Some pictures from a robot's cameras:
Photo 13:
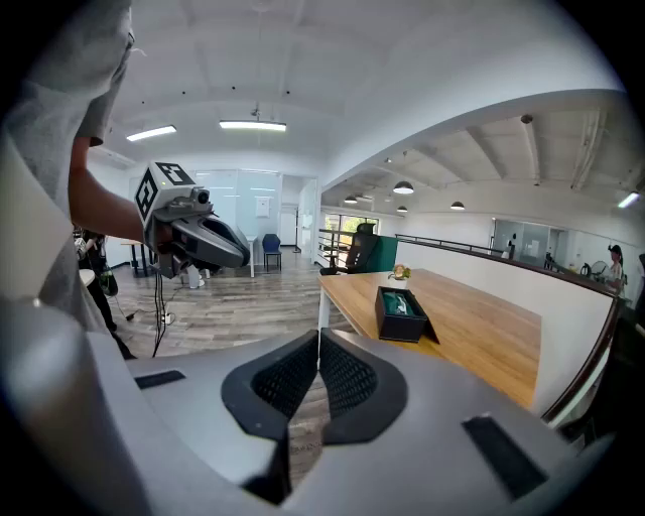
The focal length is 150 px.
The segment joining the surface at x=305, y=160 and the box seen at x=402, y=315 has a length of 4.31 meters.
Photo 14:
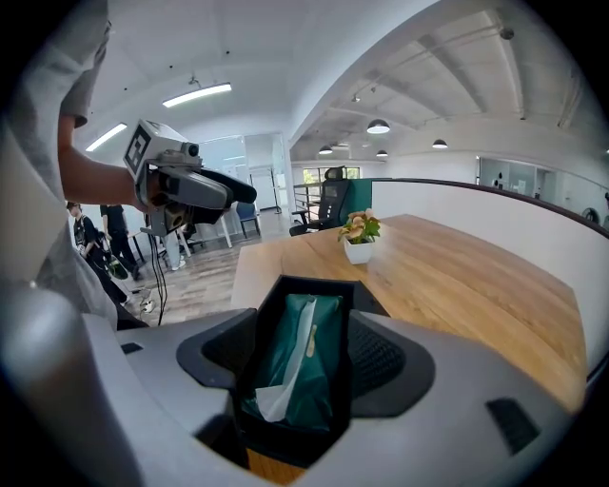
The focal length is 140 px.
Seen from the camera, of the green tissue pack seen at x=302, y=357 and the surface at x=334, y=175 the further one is the surface at x=334, y=175.
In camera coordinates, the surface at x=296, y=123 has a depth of 2.53 meters.
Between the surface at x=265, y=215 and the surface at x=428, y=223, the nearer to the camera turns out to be the surface at x=428, y=223.
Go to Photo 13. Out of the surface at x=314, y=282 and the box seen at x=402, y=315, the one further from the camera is the surface at x=314, y=282.
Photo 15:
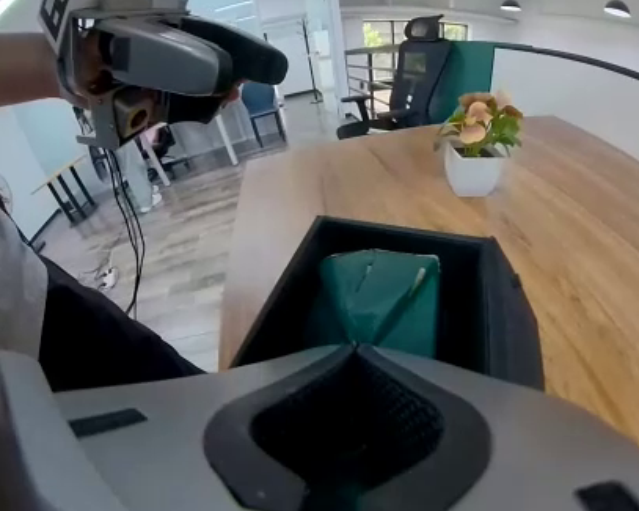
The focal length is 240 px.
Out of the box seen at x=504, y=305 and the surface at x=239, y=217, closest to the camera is the box seen at x=504, y=305.
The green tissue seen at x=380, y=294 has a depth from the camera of 0.13 meters.
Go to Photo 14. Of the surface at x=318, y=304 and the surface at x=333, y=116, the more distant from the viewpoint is the surface at x=333, y=116.
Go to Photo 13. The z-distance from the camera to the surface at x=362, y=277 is 0.95 meters.
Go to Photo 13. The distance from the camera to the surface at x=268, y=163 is 3.39 meters.
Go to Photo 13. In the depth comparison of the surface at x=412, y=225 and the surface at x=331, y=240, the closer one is the surface at x=331, y=240.
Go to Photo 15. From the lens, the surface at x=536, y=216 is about 0.24 meters away.
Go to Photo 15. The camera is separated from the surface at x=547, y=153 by 0.34 meters.
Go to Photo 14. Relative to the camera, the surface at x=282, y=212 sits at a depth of 5.07 meters.
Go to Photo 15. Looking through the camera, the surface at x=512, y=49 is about 0.53 meters away.
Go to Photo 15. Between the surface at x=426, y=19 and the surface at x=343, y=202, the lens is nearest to the surface at x=343, y=202.
